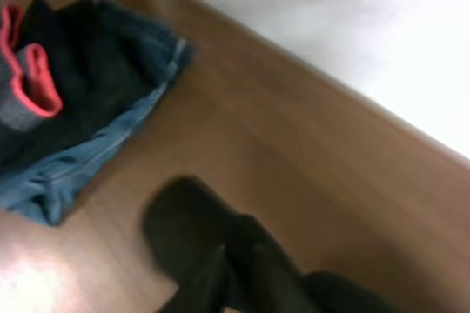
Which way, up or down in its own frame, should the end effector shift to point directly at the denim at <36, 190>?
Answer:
down
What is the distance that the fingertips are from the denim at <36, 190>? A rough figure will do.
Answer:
17 in
